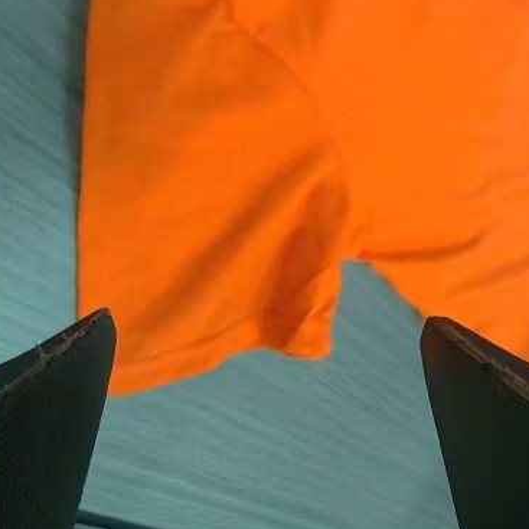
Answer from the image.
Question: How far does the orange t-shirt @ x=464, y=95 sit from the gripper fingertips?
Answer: 25.2 cm.

